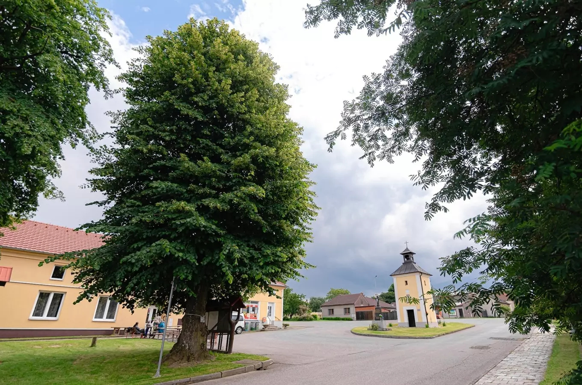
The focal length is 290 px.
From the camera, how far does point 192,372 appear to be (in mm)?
8594

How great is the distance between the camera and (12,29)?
380 inches

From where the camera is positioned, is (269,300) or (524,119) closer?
(524,119)

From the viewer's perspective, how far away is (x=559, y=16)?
2445mm

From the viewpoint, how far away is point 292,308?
56875mm

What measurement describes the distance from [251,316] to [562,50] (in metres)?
33.4

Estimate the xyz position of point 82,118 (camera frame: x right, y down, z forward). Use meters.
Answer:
(-7.90, -2.80, 11.19)

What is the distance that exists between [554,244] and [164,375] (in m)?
9.61

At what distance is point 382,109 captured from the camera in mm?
4629

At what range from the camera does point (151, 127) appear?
1022cm

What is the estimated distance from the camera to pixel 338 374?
9.02 m

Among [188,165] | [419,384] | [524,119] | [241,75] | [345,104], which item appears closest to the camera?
[524,119]

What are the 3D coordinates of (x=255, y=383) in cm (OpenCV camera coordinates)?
(-97, 518, 801)

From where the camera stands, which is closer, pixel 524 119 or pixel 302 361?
pixel 524 119

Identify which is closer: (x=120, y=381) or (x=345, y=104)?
(x=345, y=104)

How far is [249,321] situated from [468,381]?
2441 centimetres

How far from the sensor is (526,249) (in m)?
2.68

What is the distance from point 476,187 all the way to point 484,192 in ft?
0.30

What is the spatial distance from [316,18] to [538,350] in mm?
17343

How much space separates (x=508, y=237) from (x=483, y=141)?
51.8 inches

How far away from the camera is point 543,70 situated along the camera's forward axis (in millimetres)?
2523

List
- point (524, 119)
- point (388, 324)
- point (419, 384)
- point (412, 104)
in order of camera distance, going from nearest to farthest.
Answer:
1. point (524, 119)
2. point (412, 104)
3. point (419, 384)
4. point (388, 324)

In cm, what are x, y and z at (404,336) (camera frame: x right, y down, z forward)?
(840, 1065, 2188)
